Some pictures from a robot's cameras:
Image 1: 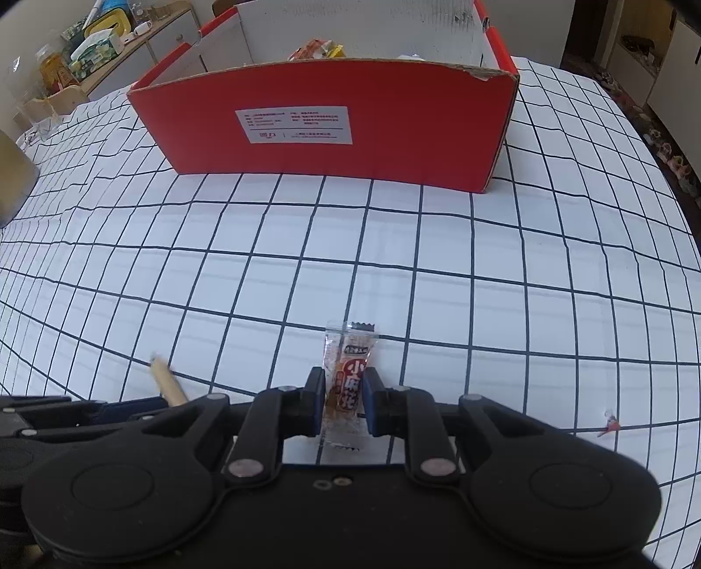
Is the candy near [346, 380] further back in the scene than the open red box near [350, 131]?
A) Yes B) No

B

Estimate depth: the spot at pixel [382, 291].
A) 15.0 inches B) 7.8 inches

B

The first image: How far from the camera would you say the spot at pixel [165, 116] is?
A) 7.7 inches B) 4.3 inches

A

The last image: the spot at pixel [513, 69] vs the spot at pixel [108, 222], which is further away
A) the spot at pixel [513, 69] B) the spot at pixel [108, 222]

B

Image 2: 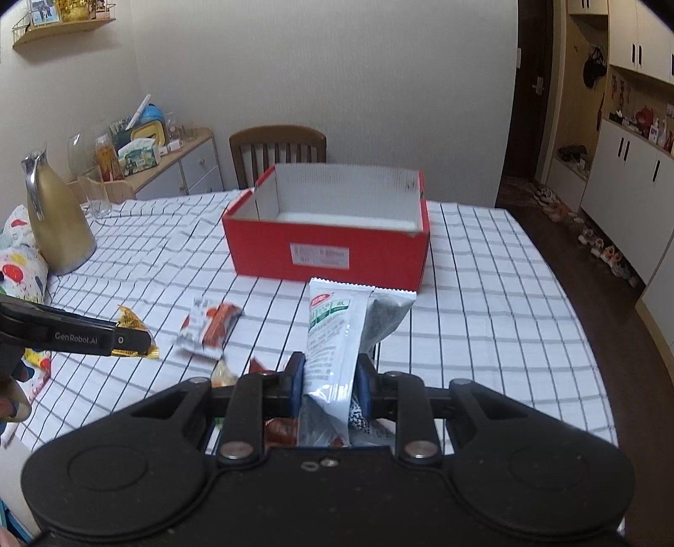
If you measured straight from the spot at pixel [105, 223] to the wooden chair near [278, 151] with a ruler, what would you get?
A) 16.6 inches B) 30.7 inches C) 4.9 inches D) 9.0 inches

B

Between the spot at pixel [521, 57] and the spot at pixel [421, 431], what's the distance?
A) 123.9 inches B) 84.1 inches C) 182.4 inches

A

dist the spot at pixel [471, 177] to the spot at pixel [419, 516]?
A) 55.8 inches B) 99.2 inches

A

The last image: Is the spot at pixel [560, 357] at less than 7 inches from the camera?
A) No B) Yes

A

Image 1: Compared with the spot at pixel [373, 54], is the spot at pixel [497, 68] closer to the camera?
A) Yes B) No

A

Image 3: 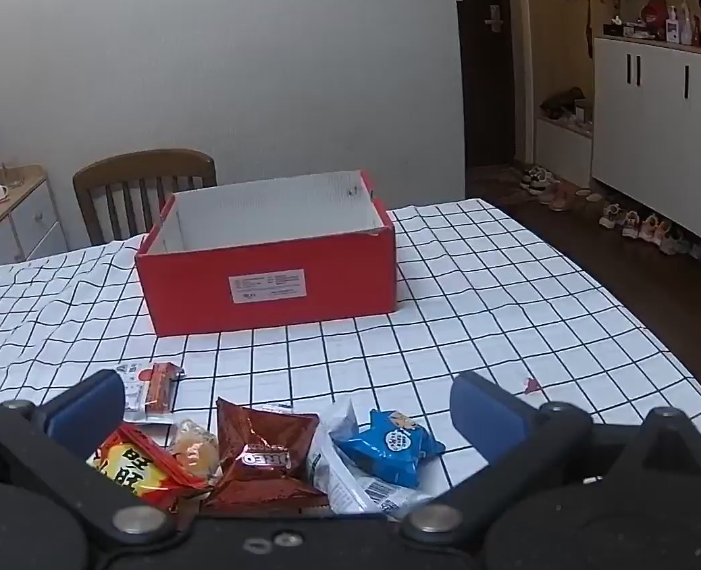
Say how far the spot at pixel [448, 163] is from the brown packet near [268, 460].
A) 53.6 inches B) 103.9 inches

A

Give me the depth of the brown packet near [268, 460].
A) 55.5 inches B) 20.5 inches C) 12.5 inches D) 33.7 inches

C

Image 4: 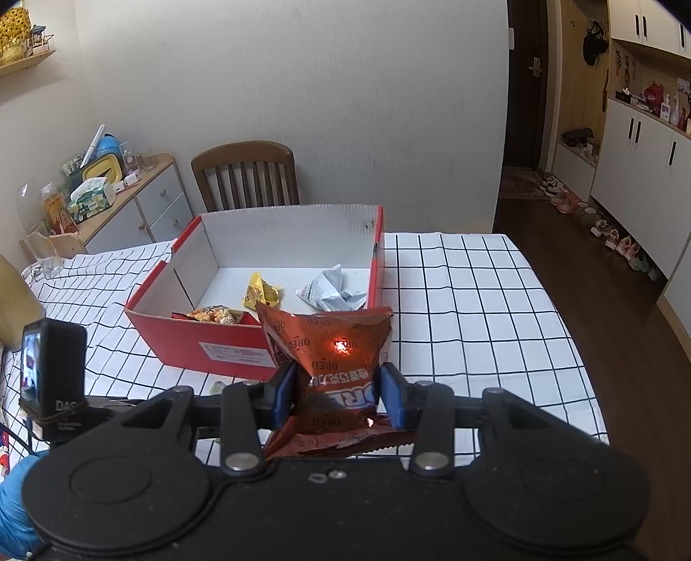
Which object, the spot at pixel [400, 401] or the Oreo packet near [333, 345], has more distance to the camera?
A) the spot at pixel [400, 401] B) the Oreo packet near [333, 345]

B

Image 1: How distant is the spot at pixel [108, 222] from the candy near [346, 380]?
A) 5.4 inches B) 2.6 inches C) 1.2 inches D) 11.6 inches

D

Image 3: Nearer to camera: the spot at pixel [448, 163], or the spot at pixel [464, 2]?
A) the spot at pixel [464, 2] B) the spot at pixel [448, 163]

B

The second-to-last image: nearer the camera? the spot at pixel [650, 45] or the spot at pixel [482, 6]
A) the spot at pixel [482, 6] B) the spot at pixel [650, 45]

B

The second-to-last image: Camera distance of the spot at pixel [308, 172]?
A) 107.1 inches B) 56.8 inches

B

